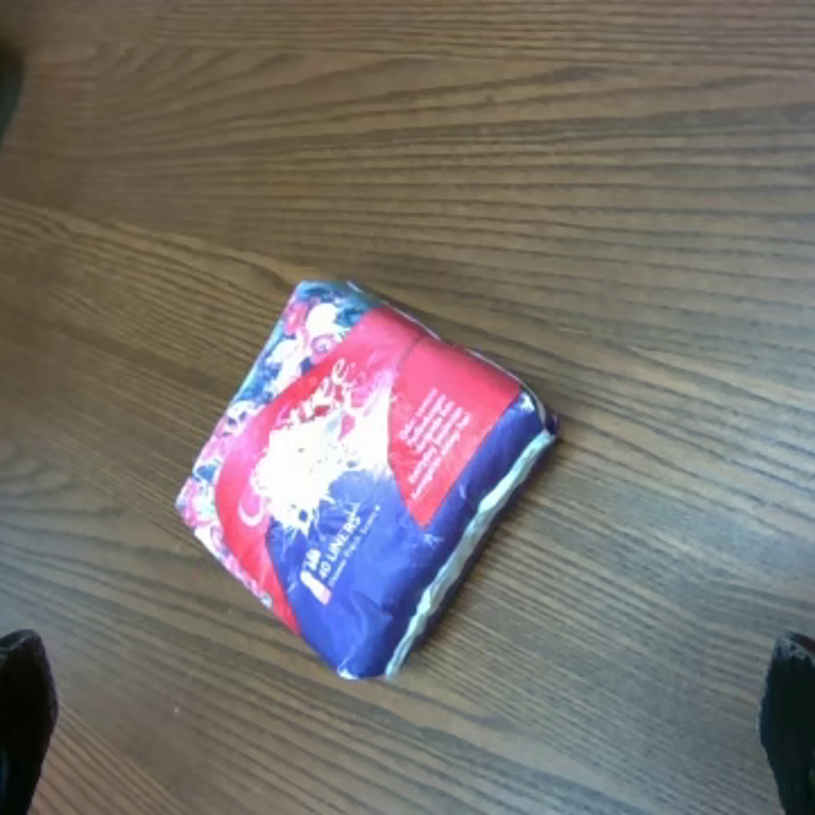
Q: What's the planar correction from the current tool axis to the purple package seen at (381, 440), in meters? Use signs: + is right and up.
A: (-0.010, -0.059)
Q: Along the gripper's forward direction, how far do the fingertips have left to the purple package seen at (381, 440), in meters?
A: 0.181
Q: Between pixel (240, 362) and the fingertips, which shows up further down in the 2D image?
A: the fingertips
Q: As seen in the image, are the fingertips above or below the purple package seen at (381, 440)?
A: below
